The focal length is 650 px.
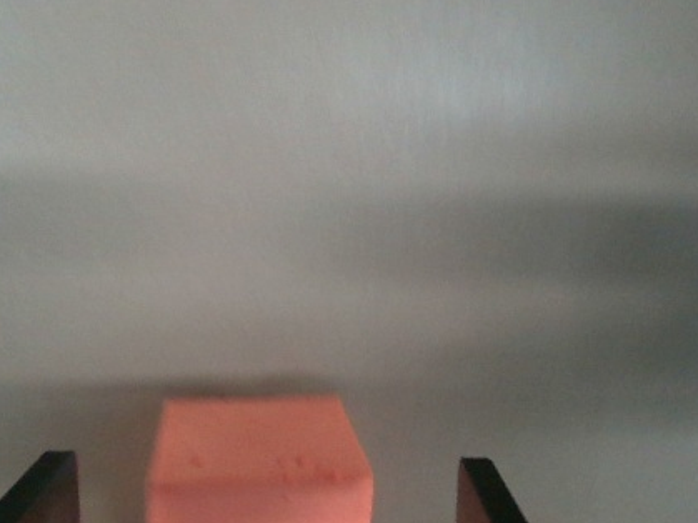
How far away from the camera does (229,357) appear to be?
0.224 m

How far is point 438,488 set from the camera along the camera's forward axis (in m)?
0.249

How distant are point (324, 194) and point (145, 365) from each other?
0.085 m

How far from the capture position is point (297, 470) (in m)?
0.172

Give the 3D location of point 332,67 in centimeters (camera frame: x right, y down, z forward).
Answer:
(-0.6, -6.5, 21.3)

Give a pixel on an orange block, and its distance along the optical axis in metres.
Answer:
(255, 508), 0.164 metres

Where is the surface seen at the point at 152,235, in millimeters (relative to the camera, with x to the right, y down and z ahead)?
(-66, -9, 211)

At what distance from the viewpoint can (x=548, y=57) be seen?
0.227 meters

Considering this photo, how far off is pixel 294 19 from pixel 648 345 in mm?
180

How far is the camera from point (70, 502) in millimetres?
144

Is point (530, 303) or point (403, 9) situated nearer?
point (403, 9)

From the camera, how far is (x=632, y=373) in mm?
257

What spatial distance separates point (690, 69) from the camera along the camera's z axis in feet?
0.781

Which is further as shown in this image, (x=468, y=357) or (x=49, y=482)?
(x=468, y=357)

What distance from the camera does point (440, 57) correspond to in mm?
220

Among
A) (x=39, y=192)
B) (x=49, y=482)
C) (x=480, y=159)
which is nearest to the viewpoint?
(x=49, y=482)

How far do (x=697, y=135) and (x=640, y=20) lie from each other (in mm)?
48

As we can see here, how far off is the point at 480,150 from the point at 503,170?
0.037 ft
